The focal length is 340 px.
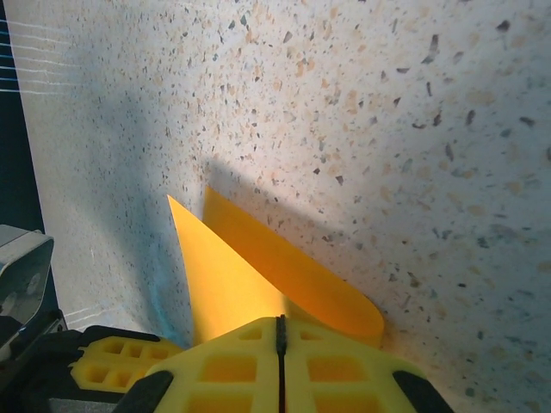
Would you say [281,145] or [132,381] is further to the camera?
[132,381]

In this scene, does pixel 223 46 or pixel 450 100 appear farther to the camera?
pixel 223 46

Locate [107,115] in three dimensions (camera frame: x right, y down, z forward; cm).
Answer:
(-11.8, -6.6, 23.3)

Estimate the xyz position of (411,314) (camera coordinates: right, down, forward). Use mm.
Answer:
(33, 26, 83)

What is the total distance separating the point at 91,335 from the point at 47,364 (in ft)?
0.077

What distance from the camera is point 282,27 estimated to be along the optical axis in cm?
9.9

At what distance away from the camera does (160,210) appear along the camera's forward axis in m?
0.189

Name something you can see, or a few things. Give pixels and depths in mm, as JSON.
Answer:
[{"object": "paper", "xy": [228, 275], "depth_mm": 125}]

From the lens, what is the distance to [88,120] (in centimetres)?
27.0

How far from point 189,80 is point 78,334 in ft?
0.470

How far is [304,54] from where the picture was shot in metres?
0.095

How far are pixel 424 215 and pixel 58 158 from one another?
1.432 feet

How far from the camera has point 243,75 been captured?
4.57 inches

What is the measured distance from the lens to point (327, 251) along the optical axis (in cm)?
10.1

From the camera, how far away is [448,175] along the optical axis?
0.071 m

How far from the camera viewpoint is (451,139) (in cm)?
7.0

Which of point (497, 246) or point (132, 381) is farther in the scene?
point (132, 381)

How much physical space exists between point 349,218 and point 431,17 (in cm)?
5.0
